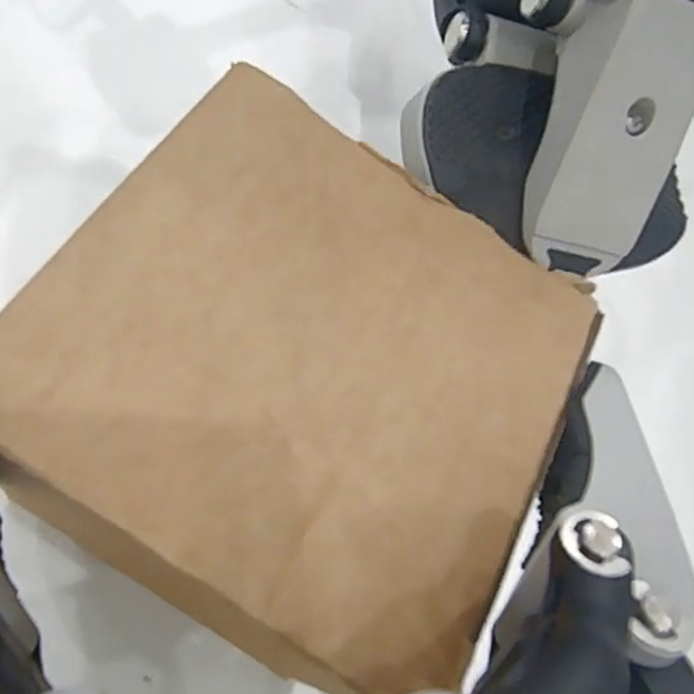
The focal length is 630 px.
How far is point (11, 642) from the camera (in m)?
0.08
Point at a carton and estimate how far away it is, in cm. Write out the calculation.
Pixel: (273, 407)
Edge pixels: (69, 240), (512, 538)
Apparent span = √((512 − 69)² + (538 − 240)²) = 534 px
Actual span ≈ 8.1 cm
Distance = focal length × actual span / apparent span = 630 × 8.1 / 534 = 9.6 cm
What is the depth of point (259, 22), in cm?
23.0
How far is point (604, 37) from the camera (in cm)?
9.8
